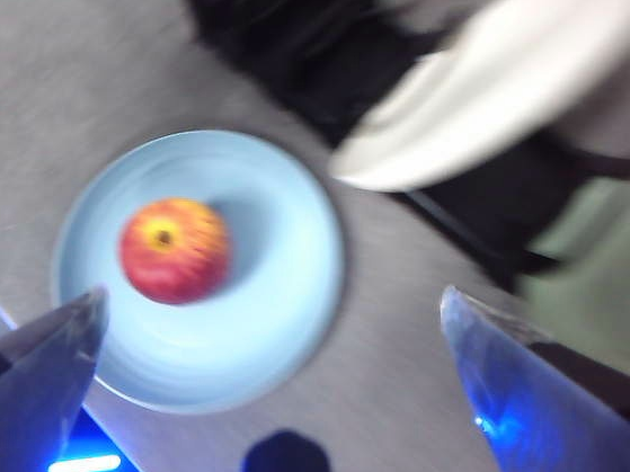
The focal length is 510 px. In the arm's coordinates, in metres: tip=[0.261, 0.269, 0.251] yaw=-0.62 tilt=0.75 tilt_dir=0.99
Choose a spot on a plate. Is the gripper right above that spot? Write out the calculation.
Plate: at (271, 273)
Going straight down, the gripper lands at: (286, 363)
Offset right in the image ≈ -0.012 m
Offset up in the image ≈ 0.063 m
Image right, in the arm's axes = (cos(yaw), sin(yaw)) = (cos(-0.62), sin(-0.62)) = (0.814, -0.581)
Image up, in the arm's axes = (-sin(yaw), cos(yaw)) = (0.581, 0.814)
Move = offset right * image right + offset up * image up = -0.012 * (0.814, -0.581) + 0.063 * (0.581, 0.814) = (0.027, 0.058) m
Target = tip + move = (0.261, 0.269) + (0.027, 0.058) = (0.288, 0.327) m
Distance to move = sqrt(0.027^2 + 0.058^2) = 0.064 m
Lined up (within 0.02 m)? 0.064 >= 0.02, so no
